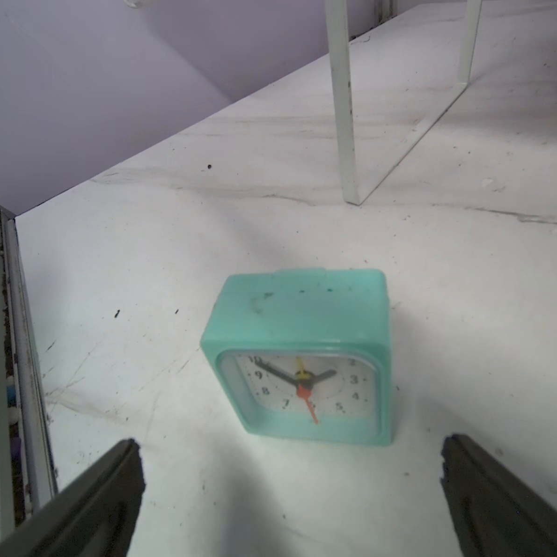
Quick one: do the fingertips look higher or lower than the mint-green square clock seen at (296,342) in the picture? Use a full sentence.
The fingertips are lower in the picture.
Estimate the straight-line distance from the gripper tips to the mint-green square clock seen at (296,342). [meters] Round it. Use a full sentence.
Measured from the fingertips, the mint-green square clock seen at (296,342) is 0.03 m away.
